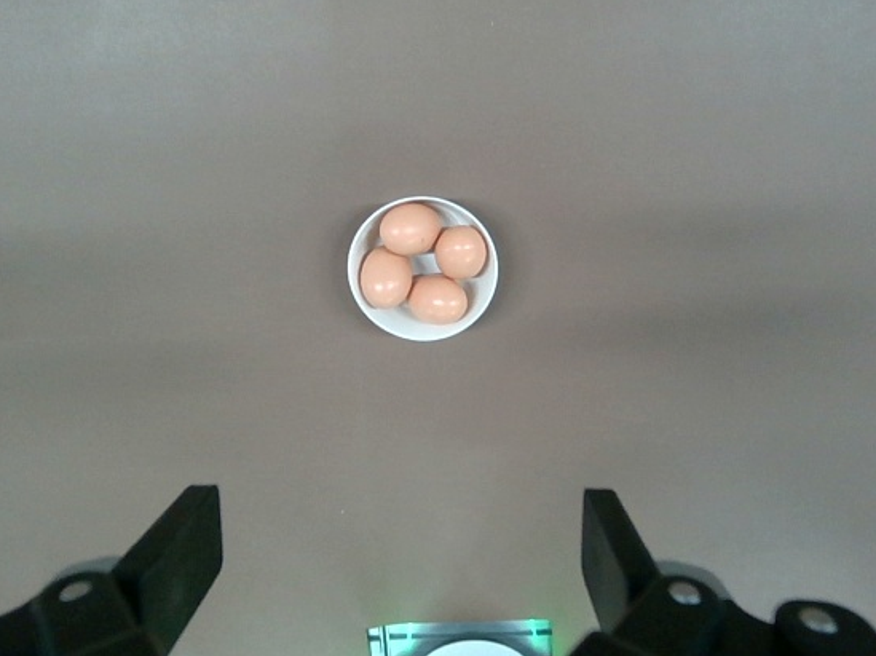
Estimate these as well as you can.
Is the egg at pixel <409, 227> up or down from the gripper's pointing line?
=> It's up.
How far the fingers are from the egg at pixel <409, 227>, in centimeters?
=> That's about 32.7 cm.
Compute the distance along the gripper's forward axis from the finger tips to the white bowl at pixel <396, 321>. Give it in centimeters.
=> It's 34.5 cm.
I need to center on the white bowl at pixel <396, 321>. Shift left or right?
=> Left, that's it.
